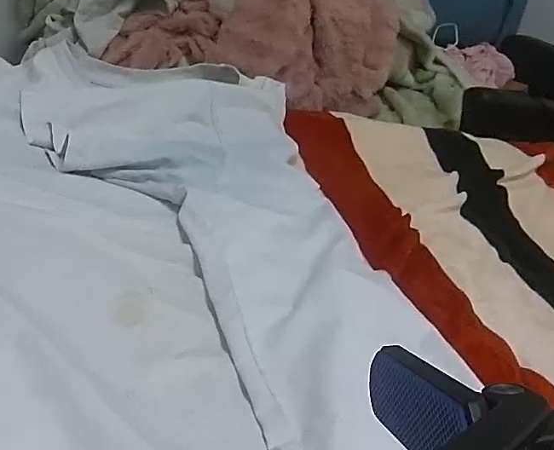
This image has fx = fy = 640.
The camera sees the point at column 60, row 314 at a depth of 346 millimetres.
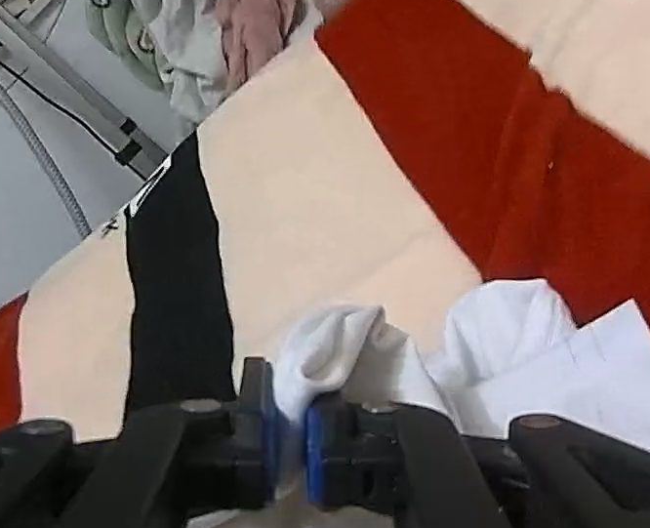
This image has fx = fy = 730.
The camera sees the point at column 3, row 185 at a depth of 1596 millimetres.
